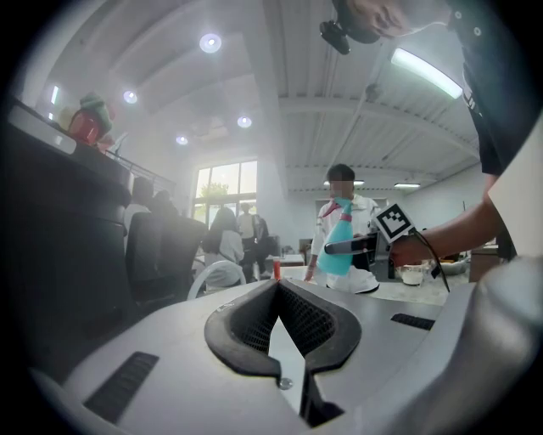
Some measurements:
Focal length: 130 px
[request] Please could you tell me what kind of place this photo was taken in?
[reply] It was taken indoors, in a room with white walls, ceiling lights and a large window, which looks like an office or workshop.
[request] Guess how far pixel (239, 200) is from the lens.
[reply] ~5.46 m
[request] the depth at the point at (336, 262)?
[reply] ~0.26 m
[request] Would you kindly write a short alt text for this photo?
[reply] A fisheye view past black gripper jaws shows several people in a bright room, one with a black-and-white square marker near their hand.
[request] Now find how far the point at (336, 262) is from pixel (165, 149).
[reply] ~7.64 m
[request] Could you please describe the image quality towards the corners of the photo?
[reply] Dark and distorted, with heavy vignetting.
